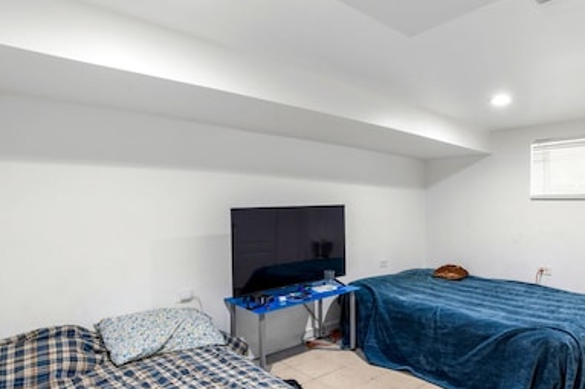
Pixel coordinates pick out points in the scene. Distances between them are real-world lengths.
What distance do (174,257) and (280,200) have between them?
1.11m

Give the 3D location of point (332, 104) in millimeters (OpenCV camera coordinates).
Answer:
(299, -646, 2855)

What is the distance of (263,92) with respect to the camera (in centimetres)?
252

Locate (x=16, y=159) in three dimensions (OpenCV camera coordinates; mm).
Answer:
(-1657, -207, 2521)

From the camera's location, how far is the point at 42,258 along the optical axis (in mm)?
2568

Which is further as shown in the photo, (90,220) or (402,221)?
(402,221)

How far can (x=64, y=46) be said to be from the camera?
1896 millimetres

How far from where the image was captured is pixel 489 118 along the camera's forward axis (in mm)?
3842

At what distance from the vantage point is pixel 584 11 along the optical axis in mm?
1783

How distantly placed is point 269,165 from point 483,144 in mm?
2499

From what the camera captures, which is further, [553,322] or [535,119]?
[535,119]

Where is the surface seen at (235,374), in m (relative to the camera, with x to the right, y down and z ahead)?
(-0.30, 0.99, 2.16)

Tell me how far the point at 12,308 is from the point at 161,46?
5.86ft

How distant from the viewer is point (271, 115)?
2.90 metres

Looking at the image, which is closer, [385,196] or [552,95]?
[552,95]

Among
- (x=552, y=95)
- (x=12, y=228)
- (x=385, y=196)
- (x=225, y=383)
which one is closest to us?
(x=225, y=383)

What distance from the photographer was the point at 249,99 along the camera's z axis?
253 centimetres

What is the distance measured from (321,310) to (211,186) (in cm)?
176

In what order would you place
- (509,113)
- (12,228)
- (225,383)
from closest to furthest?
(225,383)
(12,228)
(509,113)

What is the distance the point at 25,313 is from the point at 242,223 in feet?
4.89

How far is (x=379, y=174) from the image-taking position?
464cm

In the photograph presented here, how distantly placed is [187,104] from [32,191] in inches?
42.6

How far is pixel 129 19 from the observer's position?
2.06m
